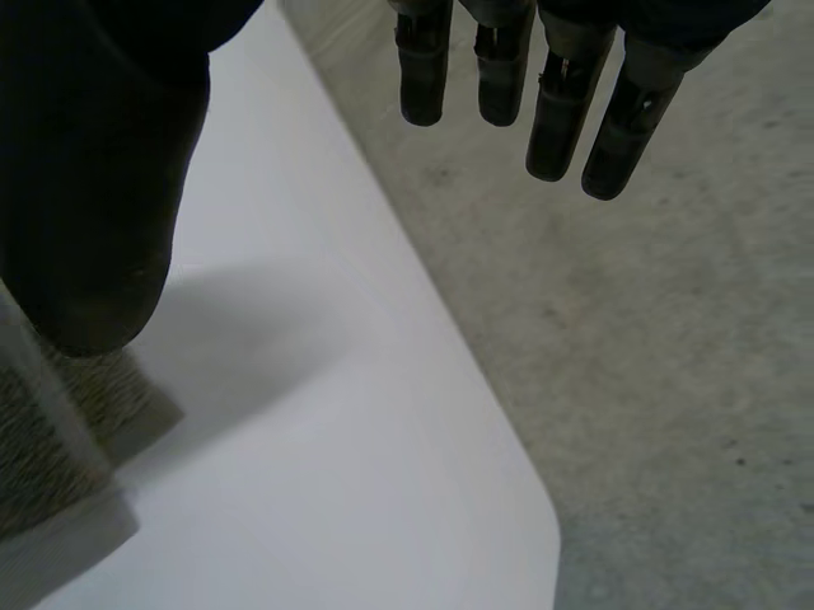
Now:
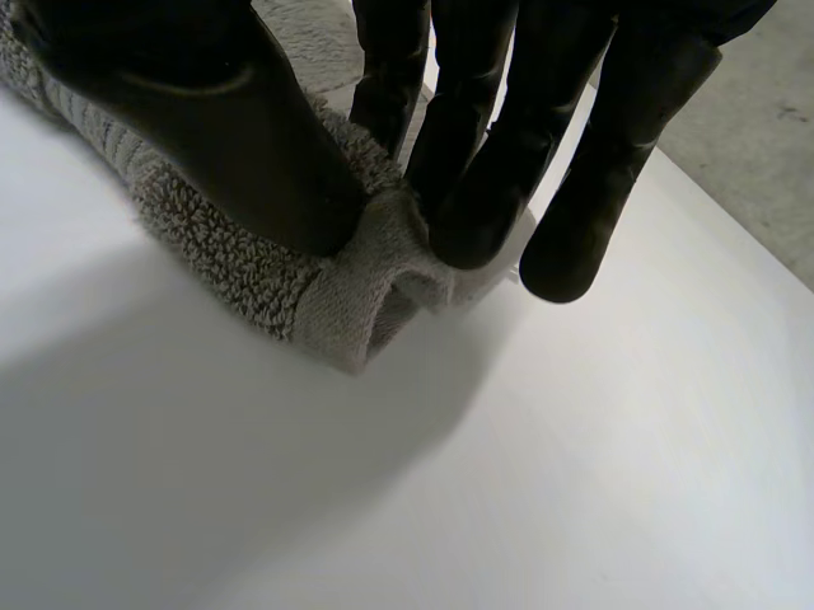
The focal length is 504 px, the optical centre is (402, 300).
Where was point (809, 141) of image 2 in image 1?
[561, 346]
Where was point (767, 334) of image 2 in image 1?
[440, 576]
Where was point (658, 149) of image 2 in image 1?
[444, 307]
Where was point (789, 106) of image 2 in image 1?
[552, 310]
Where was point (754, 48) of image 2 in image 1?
[537, 250]
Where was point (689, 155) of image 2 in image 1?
[469, 322]
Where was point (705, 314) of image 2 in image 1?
[364, 574]
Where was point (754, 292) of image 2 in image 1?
[455, 512]
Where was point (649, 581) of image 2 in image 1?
out of view
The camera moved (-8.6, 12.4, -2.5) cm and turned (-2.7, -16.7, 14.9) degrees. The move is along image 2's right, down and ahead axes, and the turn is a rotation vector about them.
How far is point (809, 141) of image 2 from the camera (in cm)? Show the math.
Match in image 1: (561, 346)
Lens distortion: small
With the camera's turn undone = (561, 346) rotated by (2.7, 16.7, -14.9) degrees = (747, 258)
Disparity in y = 258 - 141 = 117 px
Pixels from centre = 258 - 300 = -42 px
Depth = (focal length · move down - pixels from centre · move ahead) / disparity = (504 · 12.4 - (-42) · (-2.5)) / 117 = (6249.6 - 105) / 117 = 6144.6 / 117 = 52.5 cm
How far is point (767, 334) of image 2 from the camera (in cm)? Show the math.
Match in image 1: (440, 576)
Lens distortion: small
With the camera's turn undone = (440, 576) rotated by (2.7, 16.7, -14.9) degrees = (665, 529)
Disparity in y = 529 - 334 = 195 px
Pixels from centre = 529 - 300 = 229 px
Depth = (focal length · move down - pixels from centre · move ahead) / disparity = (504 · 12.4 - 229 · (-2.5)) / 195 = (6249.6 - (-572.5)) / 195 = 6822.1 / 195 = 35.0 cm
